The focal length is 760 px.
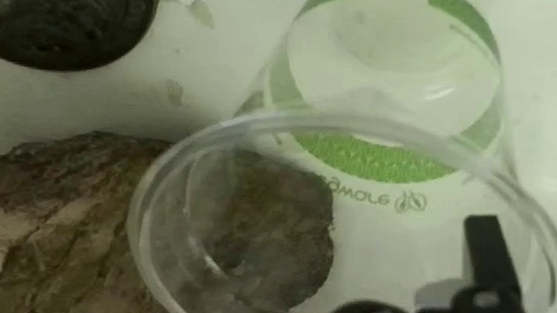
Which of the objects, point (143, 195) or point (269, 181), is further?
point (269, 181)

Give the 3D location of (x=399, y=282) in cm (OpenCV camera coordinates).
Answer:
(5.3, 5.5, 32.8)

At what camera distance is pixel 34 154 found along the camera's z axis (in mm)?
296

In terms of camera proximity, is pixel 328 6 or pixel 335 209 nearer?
pixel 328 6

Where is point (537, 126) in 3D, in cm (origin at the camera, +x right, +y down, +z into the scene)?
(9.0, -1.0, 25.4)

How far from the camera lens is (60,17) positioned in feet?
0.843

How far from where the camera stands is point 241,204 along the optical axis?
0.927 ft

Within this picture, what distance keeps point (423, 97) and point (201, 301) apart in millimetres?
103

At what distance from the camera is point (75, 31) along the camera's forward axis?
265 mm

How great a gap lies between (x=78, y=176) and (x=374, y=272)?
5.10 inches

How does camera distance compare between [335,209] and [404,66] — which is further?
[335,209]

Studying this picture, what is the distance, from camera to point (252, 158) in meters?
0.291

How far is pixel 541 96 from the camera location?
9.65 inches

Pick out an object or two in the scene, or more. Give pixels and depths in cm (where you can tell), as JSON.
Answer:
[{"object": "rough brown rock", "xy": [60, 248], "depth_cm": 26.5}, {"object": "transparent cup", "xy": [371, 157]}]

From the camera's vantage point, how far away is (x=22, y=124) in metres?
0.315

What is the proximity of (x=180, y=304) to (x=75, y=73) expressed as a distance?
13.0cm

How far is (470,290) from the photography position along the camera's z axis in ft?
0.414

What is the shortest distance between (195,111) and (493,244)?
16.3 centimetres
